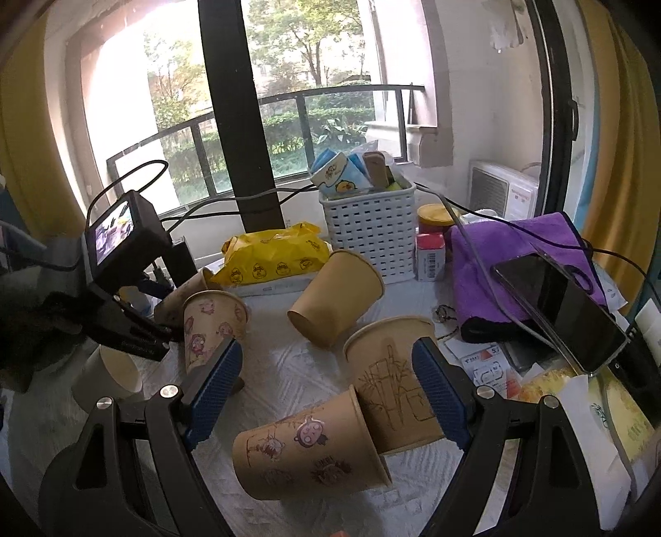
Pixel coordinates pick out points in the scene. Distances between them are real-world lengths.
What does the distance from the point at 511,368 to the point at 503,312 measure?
0.181 feet

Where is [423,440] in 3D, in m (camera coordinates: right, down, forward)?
(0.055, 0.095, 0.112)

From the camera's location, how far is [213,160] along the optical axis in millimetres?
1547

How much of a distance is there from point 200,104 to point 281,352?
1.77m

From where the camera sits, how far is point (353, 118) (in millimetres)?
1678

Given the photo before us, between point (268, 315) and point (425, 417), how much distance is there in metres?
0.22

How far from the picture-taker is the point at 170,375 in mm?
235

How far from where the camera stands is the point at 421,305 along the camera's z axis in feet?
0.84

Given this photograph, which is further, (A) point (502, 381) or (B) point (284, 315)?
(B) point (284, 315)

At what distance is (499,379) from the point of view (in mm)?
161

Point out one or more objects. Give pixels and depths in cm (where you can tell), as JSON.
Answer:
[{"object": "plain tan cup", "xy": [339, 293], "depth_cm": 22.7}, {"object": "bamboo-printed cup", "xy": [393, 380], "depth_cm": 13.7}, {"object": "cartoon-printed cup", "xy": [305, 450], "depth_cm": 10.8}, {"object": "phone", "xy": [558, 297]}, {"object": "white basket", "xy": [371, 223], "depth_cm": 25.7}]

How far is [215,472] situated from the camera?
5.64 inches

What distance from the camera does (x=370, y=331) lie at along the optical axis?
165mm

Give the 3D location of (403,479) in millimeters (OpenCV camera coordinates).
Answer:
(53, 143, 126)

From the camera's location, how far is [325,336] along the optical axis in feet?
0.71

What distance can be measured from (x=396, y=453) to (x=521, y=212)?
1761 millimetres

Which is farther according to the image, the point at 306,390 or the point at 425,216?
the point at 425,216

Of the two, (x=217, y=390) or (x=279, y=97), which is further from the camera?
(x=279, y=97)
